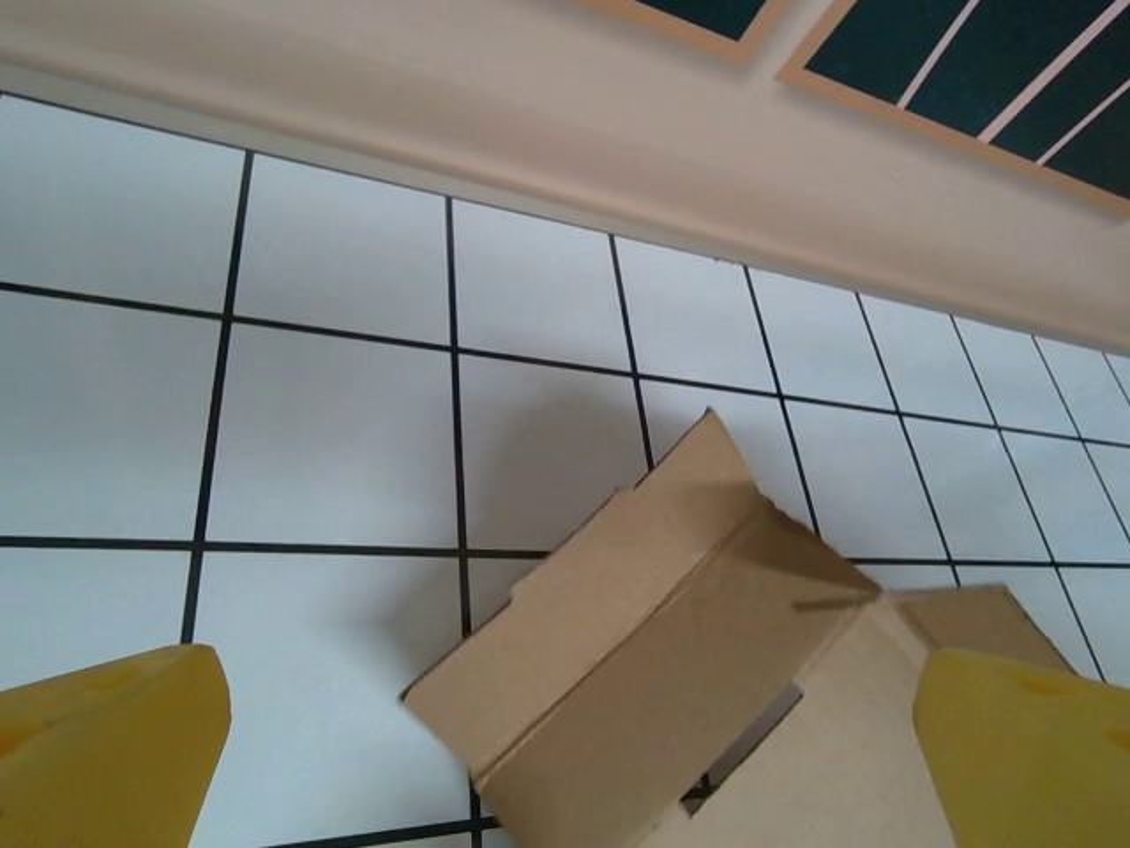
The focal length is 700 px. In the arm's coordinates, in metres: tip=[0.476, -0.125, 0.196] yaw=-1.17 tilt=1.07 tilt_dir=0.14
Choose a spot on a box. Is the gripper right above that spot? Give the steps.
Box: pixel (693, 626)
Where the gripper would land: (341, 783)
Offset right in the image ≈ 0.102 m
Offset up in the image ≈ 0.049 m
Image right, in the arm's axes = (cos(yaw), sin(yaw)) = (cos(-1.17), sin(-1.17)) = (0.390, -0.921)
Image up, in the arm's axes = (-sin(yaw), cos(yaw)) = (0.921, 0.390)
Move = offset right · image right + offset up · image up = 0.102 · (0.390, -0.921) + 0.049 · (0.921, 0.390) = (0.085, -0.075) m
Target = tip + move = (0.476, -0.125) + (0.085, -0.075) = (0.561, -0.200) m
Length of the move = √(0.085² + (-0.075)²) = 0.113 m
Lined up (within 0.02 m)? 0.113 ≥ 0.02, so no
